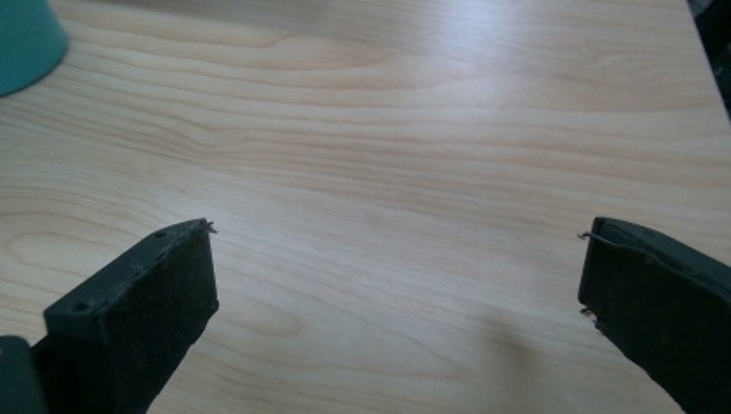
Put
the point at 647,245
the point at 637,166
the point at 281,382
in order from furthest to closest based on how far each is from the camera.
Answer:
the point at 637,166 → the point at 281,382 → the point at 647,245

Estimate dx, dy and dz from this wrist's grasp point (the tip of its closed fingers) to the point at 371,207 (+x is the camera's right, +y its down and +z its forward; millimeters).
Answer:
(-6, -6, 23)

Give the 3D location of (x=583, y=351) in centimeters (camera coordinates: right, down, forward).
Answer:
(6.5, 4.3, 11.1)

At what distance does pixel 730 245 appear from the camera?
0.423ft

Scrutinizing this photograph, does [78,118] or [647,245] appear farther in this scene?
[78,118]

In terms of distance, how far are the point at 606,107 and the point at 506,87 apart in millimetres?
43

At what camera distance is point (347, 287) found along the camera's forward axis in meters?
0.12

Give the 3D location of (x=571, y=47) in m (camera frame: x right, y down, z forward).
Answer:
(0.101, -0.078, 0.183)

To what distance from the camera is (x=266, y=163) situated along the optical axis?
144 mm

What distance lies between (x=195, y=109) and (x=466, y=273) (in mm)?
127

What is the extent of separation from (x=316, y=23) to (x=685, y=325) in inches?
7.35

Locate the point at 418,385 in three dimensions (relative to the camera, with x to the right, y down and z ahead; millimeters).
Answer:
(15, 51, 106)

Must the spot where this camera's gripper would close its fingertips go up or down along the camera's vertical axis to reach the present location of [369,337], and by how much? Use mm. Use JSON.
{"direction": "down", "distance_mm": 33}

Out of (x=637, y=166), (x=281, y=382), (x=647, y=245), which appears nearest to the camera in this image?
(x=647, y=245)

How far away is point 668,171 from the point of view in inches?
5.70

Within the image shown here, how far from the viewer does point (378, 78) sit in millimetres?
169

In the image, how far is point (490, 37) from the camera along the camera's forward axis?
185 mm

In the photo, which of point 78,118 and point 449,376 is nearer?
point 449,376

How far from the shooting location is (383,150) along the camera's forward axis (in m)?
0.15

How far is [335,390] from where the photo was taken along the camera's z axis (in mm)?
105

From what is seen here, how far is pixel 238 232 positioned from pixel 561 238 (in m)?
0.11

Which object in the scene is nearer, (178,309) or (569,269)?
(178,309)

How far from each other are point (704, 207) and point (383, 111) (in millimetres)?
126

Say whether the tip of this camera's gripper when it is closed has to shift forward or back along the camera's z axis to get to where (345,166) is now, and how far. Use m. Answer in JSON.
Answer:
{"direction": "forward", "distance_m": 0.032}

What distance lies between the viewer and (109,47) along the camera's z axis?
0.583 ft

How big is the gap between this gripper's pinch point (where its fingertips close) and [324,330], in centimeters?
3.7

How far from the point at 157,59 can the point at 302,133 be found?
8.4cm
